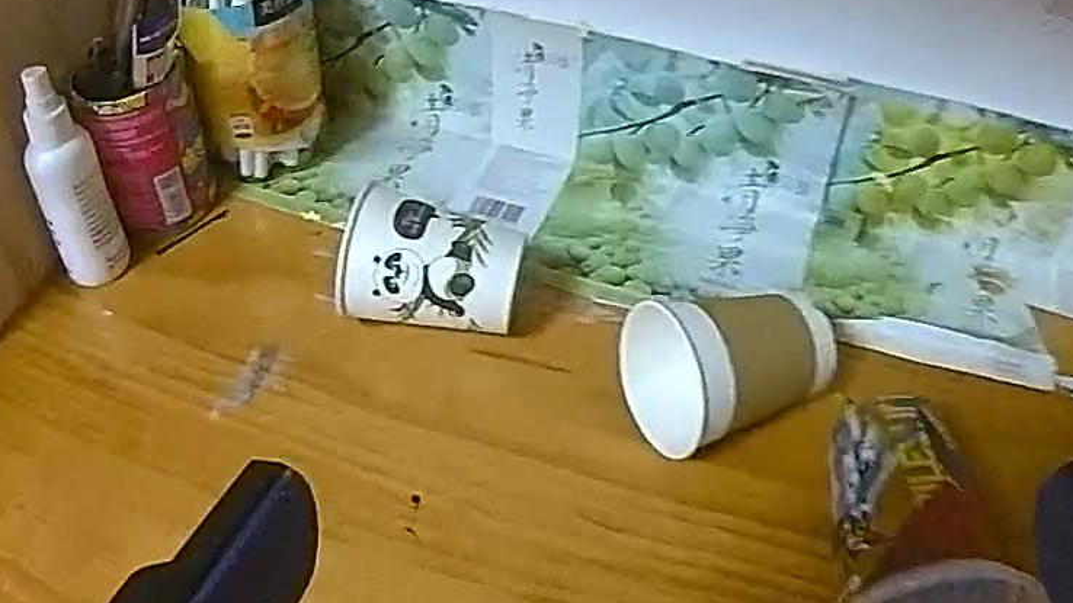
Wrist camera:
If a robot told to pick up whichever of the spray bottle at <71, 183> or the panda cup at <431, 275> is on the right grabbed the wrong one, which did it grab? the spray bottle
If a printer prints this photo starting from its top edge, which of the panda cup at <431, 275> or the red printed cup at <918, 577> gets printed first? the panda cup
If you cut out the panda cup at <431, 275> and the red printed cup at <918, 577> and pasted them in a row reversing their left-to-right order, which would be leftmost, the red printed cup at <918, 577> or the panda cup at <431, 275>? the red printed cup
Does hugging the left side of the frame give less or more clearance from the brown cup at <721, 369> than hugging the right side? more
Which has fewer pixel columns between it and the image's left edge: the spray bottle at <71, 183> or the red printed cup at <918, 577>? the spray bottle
